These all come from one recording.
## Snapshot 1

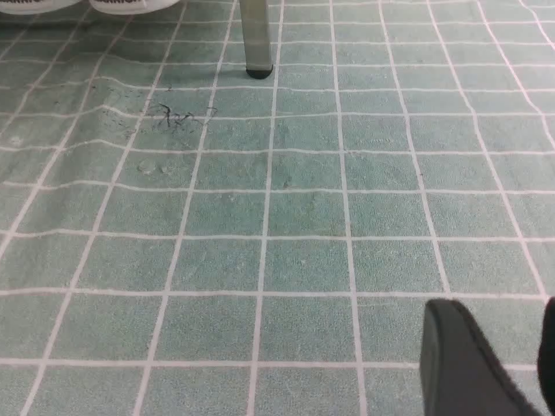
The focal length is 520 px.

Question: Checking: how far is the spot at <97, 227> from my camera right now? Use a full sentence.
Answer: The range from the camera to the spot at <97, 227> is 312 millimetres.

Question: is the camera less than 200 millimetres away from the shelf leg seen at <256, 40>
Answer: no

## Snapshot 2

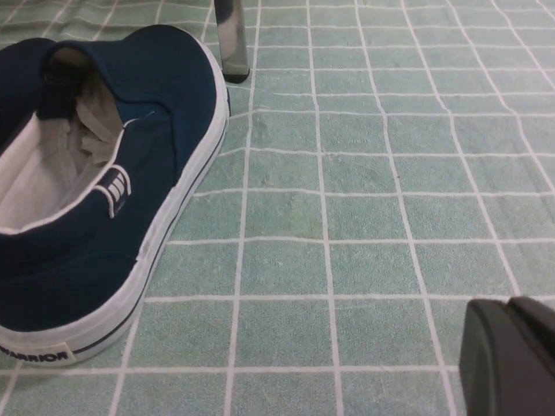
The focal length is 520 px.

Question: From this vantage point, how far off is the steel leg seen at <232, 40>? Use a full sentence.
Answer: From the look of it, the steel leg seen at <232, 40> is 434 millimetres from the camera.

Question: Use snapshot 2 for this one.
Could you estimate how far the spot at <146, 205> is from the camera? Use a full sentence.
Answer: Measured from the camera, the spot at <146, 205> is 281 millimetres away.

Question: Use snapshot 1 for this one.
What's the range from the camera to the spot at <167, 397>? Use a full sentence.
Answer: The spot at <167, 397> sits 243 millimetres from the camera.

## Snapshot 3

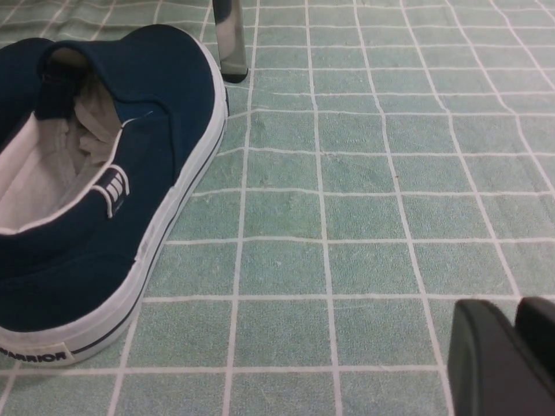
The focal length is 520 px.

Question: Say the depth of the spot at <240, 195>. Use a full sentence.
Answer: The spot at <240, 195> is at a depth of 344 millimetres.

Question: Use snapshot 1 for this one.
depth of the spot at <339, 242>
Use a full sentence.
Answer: Measured from the camera, the spot at <339, 242> is 313 millimetres away.

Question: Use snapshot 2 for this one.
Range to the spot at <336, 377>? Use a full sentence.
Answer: The spot at <336, 377> appears at a camera distance of 250 millimetres.

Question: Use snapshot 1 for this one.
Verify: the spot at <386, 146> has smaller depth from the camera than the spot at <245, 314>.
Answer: no

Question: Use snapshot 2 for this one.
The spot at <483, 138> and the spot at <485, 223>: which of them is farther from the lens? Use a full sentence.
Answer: Of the two, the spot at <483, 138> and the spot at <485, 223>, the farther is the spot at <483, 138>.

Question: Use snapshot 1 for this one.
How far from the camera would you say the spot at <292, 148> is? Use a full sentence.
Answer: The camera sees the spot at <292, 148> at a depth of 380 millimetres.

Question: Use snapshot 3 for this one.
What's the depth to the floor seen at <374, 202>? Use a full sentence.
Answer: In camera coordinates, the floor seen at <374, 202> has a depth of 339 millimetres.

